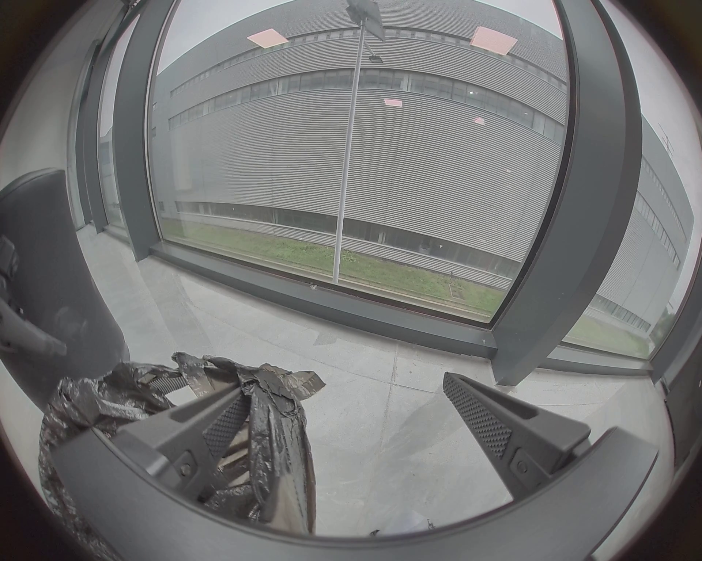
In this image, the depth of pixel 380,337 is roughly 0.452 metres.
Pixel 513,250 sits 0.354 metres from the camera.
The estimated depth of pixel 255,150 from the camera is 0.399 metres.
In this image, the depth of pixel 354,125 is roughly 0.325 metres.
